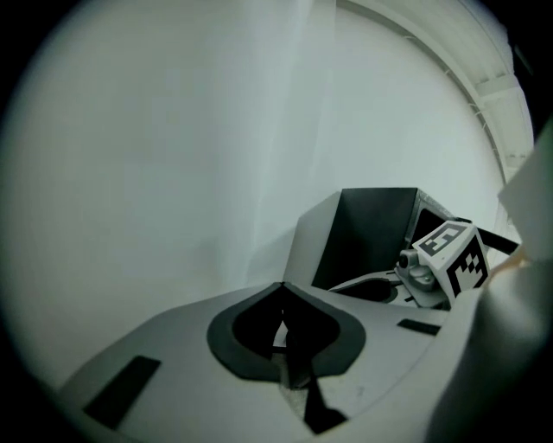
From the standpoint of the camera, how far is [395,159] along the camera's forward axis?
0.50 meters

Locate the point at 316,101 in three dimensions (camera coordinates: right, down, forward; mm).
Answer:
(146, -466, 399)

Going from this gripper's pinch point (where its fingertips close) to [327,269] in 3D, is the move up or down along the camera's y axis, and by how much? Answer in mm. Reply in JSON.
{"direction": "down", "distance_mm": 156}

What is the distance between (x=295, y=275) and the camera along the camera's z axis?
2.025 feet

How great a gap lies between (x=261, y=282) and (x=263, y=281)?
0.041ft

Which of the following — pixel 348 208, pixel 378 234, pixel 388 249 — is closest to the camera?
pixel 388 249

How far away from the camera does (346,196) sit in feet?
1.59

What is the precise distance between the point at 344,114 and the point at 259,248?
2.298 ft

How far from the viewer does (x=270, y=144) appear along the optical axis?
0.43 m

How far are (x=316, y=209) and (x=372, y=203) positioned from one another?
0.25m

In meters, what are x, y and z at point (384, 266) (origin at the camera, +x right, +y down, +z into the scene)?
(0.242, 0.107, 0.243)

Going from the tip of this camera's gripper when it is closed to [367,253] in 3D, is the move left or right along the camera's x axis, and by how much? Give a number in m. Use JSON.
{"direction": "right", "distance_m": 0.234}

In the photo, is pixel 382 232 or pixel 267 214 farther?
pixel 267 214

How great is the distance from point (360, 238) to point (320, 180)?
29.0 centimetres

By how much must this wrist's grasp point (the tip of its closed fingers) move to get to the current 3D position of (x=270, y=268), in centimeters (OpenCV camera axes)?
(-4.5, 15.2, 41.6)

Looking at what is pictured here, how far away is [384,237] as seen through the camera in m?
0.26

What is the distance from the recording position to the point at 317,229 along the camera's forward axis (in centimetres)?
57.2

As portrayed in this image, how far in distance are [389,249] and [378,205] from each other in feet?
0.41

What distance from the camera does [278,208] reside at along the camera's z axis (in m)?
0.48

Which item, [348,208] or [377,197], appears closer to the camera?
[377,197]

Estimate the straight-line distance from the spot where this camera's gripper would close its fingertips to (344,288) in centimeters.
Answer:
10.7

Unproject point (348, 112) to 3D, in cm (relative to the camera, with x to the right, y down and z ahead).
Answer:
(31.7, -49.5, 45.5)

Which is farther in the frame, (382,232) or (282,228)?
(282,228)

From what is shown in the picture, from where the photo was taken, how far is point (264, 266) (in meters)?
0.52

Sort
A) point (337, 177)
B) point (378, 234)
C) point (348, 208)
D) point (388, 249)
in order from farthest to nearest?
point (337, 177) > point (348, 208) > point (378, 234) > point (388, 249)

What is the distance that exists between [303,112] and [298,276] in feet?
2.38

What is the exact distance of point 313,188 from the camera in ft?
1.75
